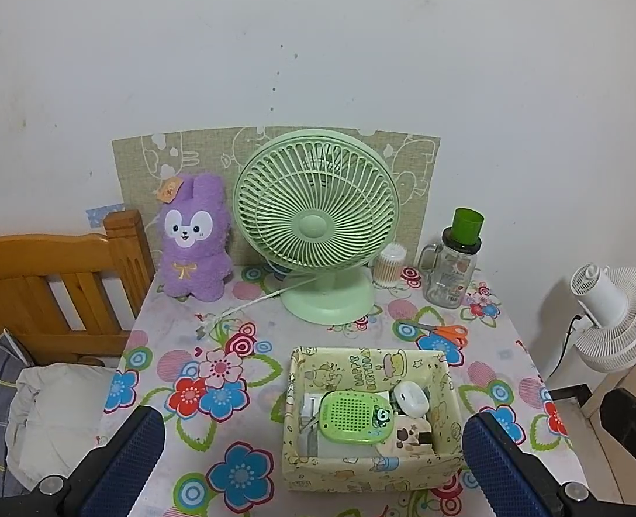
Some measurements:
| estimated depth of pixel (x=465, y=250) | 58.0 cm. |
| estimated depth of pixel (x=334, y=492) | 36.4 cm. |
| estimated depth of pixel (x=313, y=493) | 36.3 cm. |
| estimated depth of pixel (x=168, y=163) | 60.4 cm. |
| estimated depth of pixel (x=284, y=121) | 58.7 cm. |
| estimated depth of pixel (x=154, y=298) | 64.1 cm. |
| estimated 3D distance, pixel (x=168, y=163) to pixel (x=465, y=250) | 54.8 cm. |
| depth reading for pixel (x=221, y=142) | 59.7 cm. |
